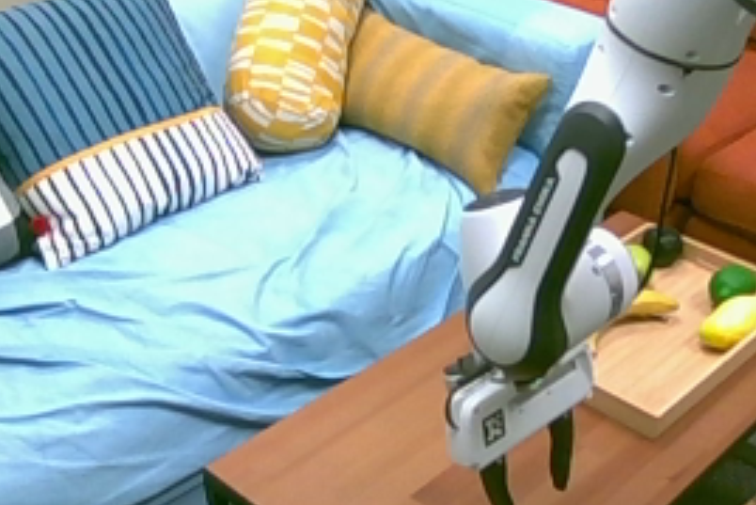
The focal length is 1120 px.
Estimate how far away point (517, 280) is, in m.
0.936
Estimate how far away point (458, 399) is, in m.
1.083
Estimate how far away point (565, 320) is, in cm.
95.1
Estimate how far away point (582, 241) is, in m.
0.901
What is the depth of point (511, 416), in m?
1.123
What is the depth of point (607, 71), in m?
0.863
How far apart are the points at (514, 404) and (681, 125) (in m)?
0.363
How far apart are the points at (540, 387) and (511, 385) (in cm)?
5.0
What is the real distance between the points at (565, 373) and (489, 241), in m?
0.201
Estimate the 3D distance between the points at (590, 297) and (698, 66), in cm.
22.7
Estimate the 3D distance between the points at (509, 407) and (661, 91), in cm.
38.7
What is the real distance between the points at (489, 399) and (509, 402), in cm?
3.4
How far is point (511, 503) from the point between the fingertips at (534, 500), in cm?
5.4
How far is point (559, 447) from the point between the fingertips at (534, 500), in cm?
6.4
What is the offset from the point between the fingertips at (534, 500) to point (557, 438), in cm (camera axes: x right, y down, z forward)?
2.4, -6.7, -0.4
